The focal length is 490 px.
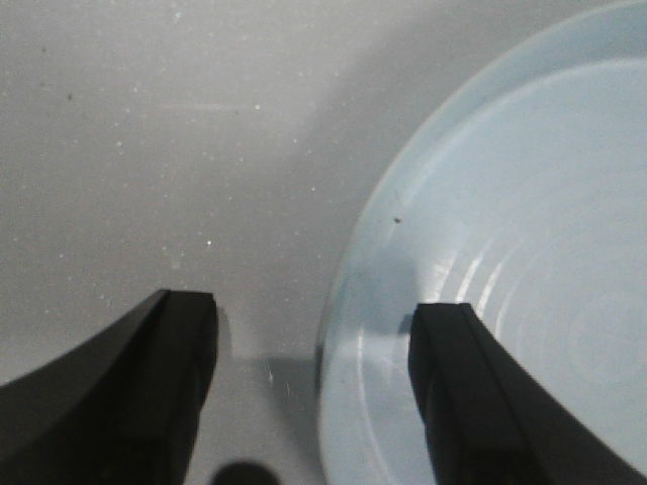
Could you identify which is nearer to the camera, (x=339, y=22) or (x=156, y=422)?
(x=156, y=422)

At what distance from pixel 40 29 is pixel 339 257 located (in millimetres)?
88

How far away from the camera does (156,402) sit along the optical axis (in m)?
0.08

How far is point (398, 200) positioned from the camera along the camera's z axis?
0.13 m

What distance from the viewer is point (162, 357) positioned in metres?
0.09

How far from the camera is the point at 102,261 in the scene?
12.2 cm

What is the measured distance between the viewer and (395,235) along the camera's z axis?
5.21 inches

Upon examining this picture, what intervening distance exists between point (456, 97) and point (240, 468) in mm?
115

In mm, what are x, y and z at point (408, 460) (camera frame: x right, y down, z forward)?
(24, 69, 144)

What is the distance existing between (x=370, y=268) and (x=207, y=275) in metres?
0.04

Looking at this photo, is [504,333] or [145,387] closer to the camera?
[145,387]

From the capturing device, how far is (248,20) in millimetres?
119

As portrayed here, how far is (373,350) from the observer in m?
0.14

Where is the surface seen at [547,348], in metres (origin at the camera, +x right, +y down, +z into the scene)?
(0.064, 0.037, 0.144)

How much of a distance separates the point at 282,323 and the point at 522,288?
6.8 cm

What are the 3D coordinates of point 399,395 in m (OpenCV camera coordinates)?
(0.021, 0.050, 0.141)

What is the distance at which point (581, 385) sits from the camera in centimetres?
14.8

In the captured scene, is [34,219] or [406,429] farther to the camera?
[406,429]

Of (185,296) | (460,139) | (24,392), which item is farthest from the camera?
(460,139)

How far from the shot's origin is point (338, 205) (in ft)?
0.42

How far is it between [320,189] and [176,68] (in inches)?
1.78

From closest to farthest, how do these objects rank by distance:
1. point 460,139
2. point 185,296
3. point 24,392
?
point 24,392
point 185,296
point 460,139

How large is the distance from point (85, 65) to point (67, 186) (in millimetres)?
28
